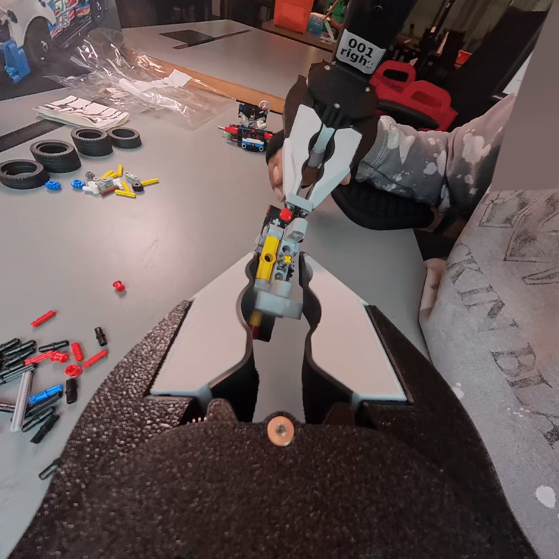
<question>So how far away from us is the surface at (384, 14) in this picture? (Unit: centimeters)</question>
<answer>The surface at (384, 14) sits about 17.5 centimeters away.</answer>
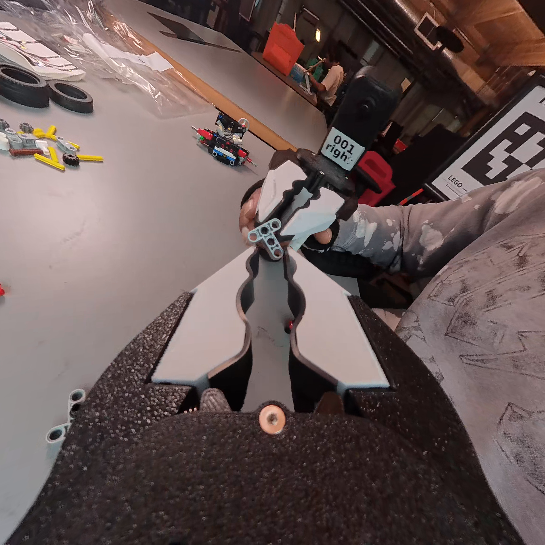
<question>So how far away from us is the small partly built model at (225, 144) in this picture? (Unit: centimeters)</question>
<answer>The small partly built model at (225, 144) sits about 40.0 centimeters away.</answer>
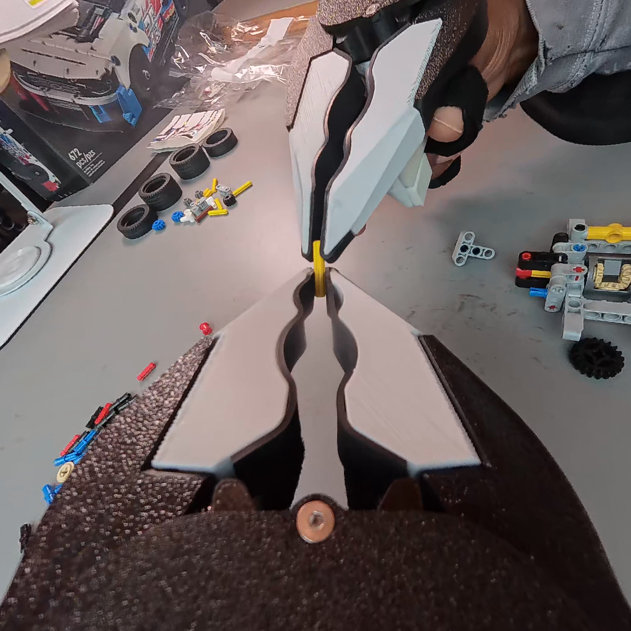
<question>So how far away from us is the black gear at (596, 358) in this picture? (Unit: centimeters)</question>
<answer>The black gear at (596, 358) sits about 16.0 centimeters away.</answer>
